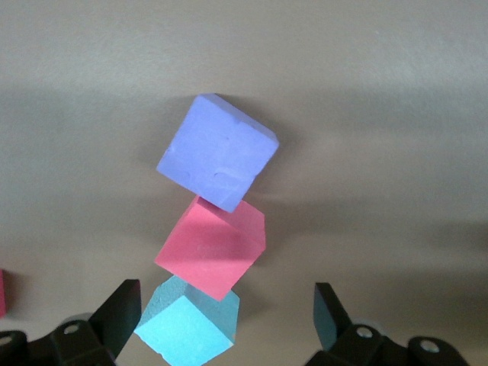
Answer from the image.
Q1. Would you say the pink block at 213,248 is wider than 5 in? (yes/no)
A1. No.

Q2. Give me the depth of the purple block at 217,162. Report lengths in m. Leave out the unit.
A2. 0.195

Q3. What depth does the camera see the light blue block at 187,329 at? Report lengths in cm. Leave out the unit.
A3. 23.7

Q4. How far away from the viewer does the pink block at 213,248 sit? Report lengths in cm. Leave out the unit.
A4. 21.2

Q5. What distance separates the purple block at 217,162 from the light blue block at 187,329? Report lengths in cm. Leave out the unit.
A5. 14.0

